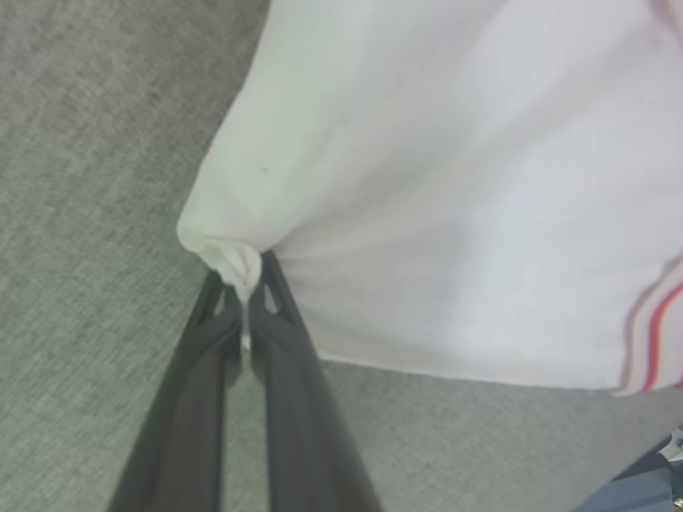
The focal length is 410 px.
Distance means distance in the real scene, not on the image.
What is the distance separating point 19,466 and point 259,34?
12.6 cm

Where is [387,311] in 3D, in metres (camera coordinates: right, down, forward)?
(0.011, 0.014, 0.109)

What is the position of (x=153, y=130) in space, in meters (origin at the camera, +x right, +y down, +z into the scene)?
(-0.038, -0.026, 0.077)

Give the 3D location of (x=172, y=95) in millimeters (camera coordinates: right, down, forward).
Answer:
(-33, -32, 76)

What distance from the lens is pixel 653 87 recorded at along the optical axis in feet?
0.335

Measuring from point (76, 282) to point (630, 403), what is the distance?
15.7cm

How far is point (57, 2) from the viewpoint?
6.6cm

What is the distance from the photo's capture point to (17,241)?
80 mm

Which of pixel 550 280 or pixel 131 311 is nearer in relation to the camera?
pixel 131 311

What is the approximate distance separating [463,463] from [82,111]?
0.450 feet

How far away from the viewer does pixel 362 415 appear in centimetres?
11.6

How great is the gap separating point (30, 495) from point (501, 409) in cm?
13.4

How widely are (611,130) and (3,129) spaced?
0.135 m

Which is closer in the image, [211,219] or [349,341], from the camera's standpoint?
[211,219]

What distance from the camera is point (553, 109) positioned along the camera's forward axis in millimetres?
98

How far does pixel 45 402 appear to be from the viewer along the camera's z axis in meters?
0.094

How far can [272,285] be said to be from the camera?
90mm

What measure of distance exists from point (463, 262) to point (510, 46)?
0.050 m

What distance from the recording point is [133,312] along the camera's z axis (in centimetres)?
9.0

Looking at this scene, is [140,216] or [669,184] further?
[669,184]

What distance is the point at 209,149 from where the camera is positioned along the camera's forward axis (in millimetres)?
81
